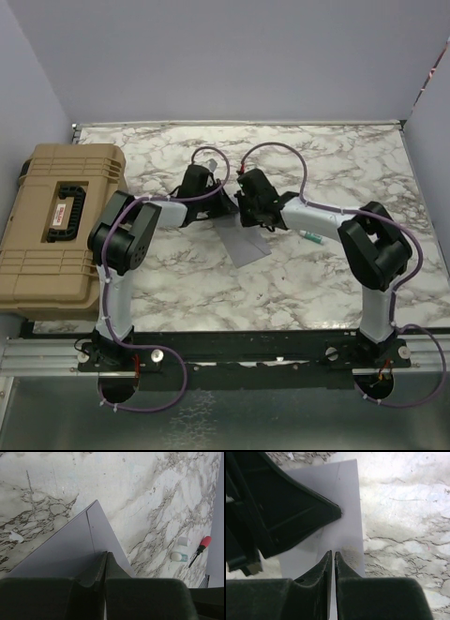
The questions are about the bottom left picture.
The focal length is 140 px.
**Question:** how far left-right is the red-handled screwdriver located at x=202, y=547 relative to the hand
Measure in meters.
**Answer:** Right by 0.306 m.

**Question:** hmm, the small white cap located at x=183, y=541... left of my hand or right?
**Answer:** Right.

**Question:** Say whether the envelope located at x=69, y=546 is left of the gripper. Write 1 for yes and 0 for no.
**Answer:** 1

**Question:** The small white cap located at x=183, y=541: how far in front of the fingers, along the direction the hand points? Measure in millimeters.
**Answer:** Roughly 108 mm.

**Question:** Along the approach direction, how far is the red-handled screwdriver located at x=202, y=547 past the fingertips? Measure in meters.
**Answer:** Roughly 0.186 m.

